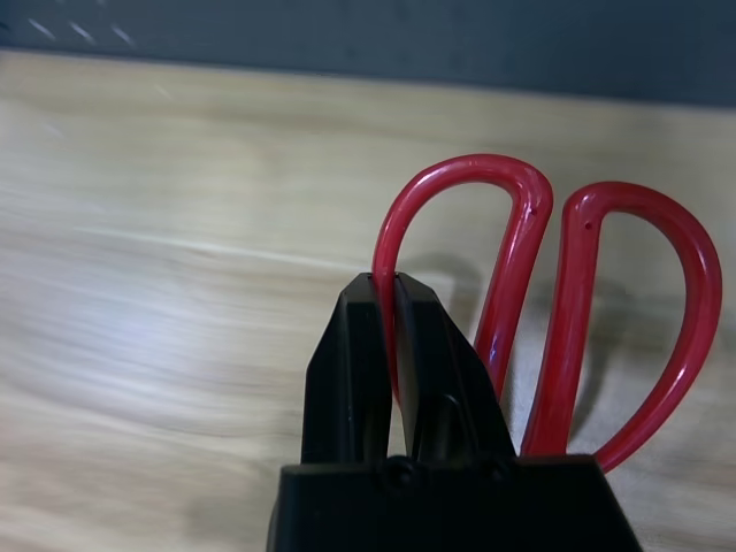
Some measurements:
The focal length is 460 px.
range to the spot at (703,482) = 16 centimetres.
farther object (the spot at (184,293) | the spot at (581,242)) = The spot at (184,293).
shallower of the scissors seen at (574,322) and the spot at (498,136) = The scissors seen at (574,322).
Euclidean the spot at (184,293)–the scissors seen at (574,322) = 17 centimetres.
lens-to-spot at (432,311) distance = 11 centimetres.
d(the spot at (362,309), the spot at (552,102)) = 16 centimetres.
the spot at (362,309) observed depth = 11 centimetres.
